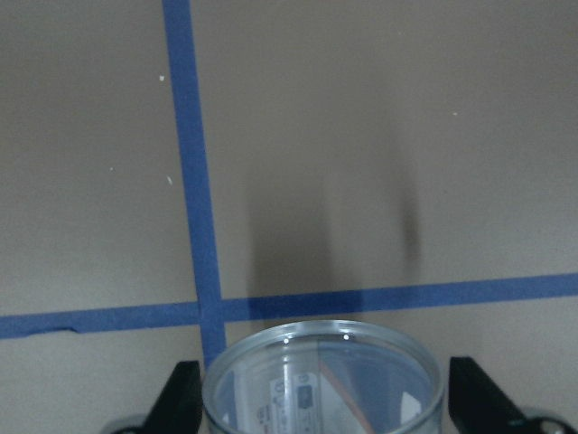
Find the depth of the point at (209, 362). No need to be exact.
It's roughly 18 cm from the lens.

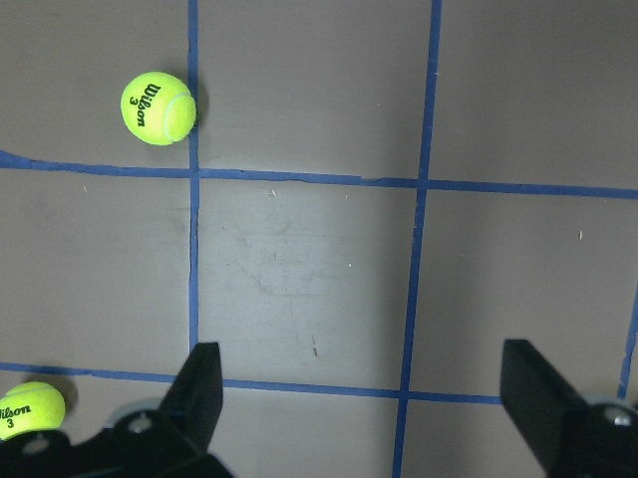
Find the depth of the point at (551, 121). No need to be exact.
It's roughly 46 cm from the lens.

